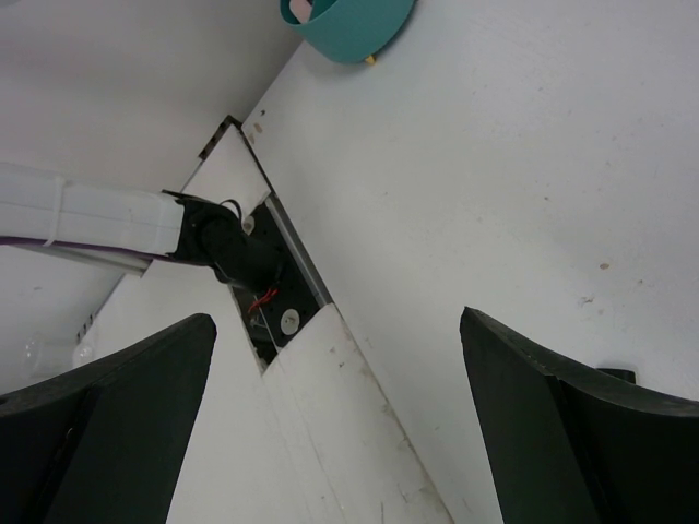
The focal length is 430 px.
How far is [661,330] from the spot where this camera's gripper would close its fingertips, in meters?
0.24

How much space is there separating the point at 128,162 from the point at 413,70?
0.49m

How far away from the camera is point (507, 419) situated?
106 millimetres

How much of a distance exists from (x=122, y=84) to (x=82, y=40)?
2.73 inches

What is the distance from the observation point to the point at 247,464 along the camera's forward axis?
487 mm

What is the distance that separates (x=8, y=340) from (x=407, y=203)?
88.3 cm

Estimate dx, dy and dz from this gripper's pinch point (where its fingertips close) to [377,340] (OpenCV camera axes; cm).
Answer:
(3.0, 5.2, 26.5)

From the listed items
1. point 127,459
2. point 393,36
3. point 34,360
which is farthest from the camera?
point 34,360

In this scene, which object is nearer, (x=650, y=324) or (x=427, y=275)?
(x=650, y=324)

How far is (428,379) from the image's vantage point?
369mm

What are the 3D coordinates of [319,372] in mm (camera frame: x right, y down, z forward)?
(-33, 112, 450)

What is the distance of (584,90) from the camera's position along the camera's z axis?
1.128 ft

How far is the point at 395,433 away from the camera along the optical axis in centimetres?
37.4

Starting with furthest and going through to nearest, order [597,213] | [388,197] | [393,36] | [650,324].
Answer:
[393,36] > [388,197] > [597,213] > [650,324]

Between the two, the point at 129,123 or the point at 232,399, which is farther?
the point at 129,123

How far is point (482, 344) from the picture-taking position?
12.6cm

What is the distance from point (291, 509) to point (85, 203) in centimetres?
34.4

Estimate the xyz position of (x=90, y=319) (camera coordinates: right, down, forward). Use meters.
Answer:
(-0.551, 0.114, 0.902)

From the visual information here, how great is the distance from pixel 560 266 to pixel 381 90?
0.970ft

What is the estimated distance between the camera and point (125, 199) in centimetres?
37.6

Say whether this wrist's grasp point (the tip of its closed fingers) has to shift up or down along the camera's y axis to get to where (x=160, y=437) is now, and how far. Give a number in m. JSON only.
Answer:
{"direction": "down", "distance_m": 0.024}

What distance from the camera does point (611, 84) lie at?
1.086 feet

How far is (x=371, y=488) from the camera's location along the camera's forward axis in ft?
1.23

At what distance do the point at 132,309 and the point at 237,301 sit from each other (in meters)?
0.32

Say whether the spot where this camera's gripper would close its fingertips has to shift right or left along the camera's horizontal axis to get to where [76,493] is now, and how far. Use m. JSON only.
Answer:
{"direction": "left", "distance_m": 0.044}

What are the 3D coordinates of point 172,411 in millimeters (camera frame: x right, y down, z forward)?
(-48, 39, 114)

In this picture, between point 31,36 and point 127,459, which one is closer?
point 127,459
